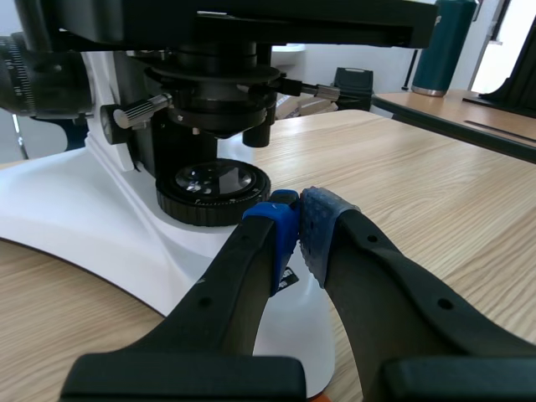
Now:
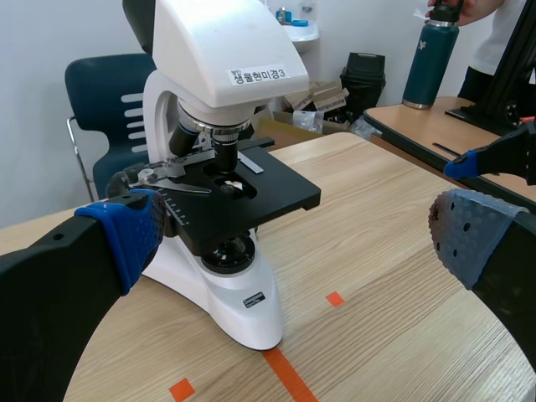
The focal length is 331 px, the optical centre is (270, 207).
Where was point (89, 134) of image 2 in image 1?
[40, 127]
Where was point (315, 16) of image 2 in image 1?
hidden
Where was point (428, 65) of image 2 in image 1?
[443, 44]
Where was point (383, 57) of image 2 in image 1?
[371, 72]
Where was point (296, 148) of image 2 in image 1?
[299, 120]
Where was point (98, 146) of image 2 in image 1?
[52, 142]
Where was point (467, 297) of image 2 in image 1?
out of view
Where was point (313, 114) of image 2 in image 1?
hidden
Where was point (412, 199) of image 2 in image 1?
[467, 170]
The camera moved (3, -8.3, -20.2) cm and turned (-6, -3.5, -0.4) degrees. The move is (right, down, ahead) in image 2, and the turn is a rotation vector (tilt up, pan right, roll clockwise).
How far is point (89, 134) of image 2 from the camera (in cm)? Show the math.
Match in image 1: (40, 127)
Lens distortion: small
With the camera's turn undone = (40, 127) rotated by (6, 3.5, 0.4) degrees = (63, 92)
Shift in y = 92 − 134 = -42 px
Pixels from centre = 92 − 207 = -115 px
Depth = (focal length × move down − pixels from centre × move ahead) / shift = (331 × (-8.3) − (-115) × (-20.2)) / (-42) = (-2747.3 − 2323) / (-42) = -5070.3 / (-42) = 120.7 cm
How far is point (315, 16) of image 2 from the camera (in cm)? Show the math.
Match in image 1: hidden, so can't triangulate
Depth by eye ≈ 213.2 cm
